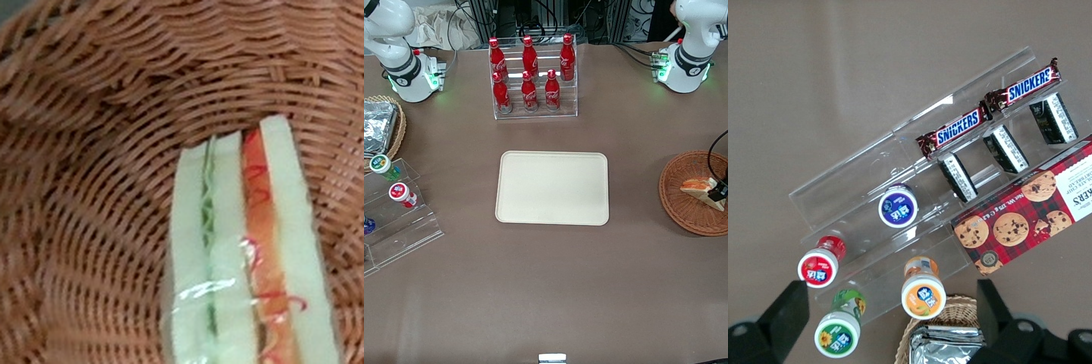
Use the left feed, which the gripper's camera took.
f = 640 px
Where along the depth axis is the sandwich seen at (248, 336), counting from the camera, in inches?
7.6 inches
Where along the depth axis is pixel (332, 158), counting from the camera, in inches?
10.2 inches
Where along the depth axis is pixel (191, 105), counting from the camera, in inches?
10.7 inches
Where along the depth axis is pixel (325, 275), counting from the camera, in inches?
8.0 inches
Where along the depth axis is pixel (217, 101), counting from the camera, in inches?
10.6 inches
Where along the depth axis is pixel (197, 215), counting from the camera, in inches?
9.1 inches
